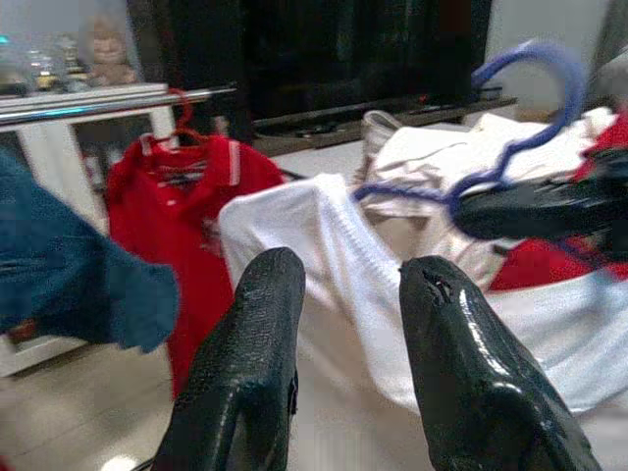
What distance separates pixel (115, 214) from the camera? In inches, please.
30.8 inches.
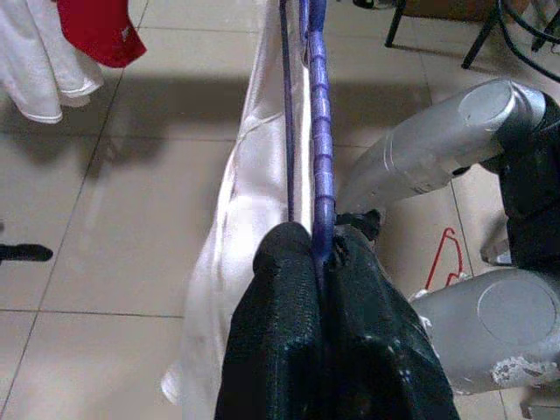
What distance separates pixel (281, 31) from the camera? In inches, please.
6.8 inches.
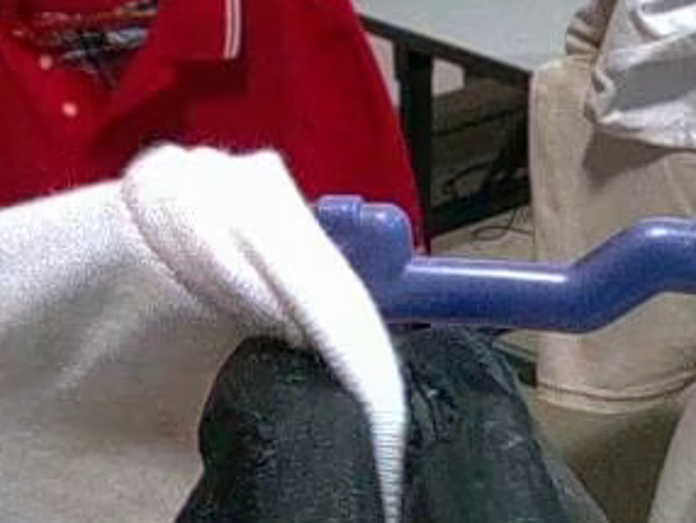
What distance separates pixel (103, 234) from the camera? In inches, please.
3.5 inches.
